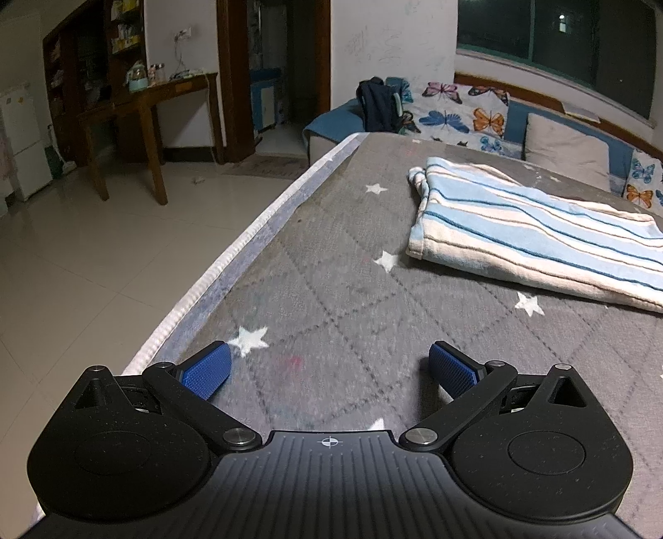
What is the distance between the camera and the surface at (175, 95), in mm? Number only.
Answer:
1598
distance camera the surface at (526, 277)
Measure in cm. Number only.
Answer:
18.9
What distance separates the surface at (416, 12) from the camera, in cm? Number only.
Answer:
132.8
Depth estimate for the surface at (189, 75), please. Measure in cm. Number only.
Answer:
173.2
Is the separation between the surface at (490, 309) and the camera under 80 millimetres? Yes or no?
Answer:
No
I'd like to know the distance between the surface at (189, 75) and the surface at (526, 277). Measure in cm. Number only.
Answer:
239.3
